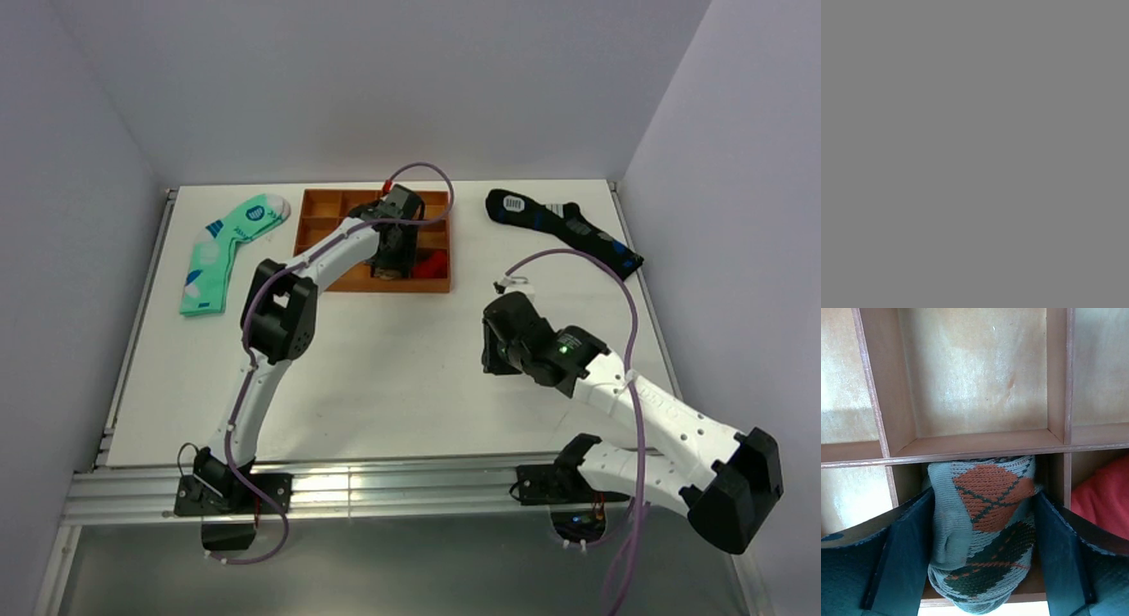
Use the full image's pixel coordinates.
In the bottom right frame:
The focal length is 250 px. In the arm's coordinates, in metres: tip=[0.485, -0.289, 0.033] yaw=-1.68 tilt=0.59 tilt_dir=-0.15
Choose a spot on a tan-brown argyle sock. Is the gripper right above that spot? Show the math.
Tan-brown argyle sock: at (985, 520)
Going straight down, the gripper lands at: (986, 493)
Error right in the picture: about 0.000 m
Error up in the picture: about 0.002 m
Picture right, in the arm's axes = (cos(yaw), sin(yaw)) = (cos(-1.68), sin(-1.68)) = (-0.109, -0.994)
Picture up, in the arm's axes = (-sin(yaw), cos(yaw)) = (0.994, -0.109)
Move = error right * picture right + error up * picture up = 0.000 * (-0.109, -0.994) + 0.002 * (0.994, -0.109) = (0.002, 0.000) m
Goal = tip + move = (0.485, -0.289) + (0.002, 0.000) = (0.487, -0.289) m
Length of the move = sqrt(0.002^2 + 0.000^2) = 0.002 m
Lined up (within 0.02 m)? 0.002 < 0.02, so yes
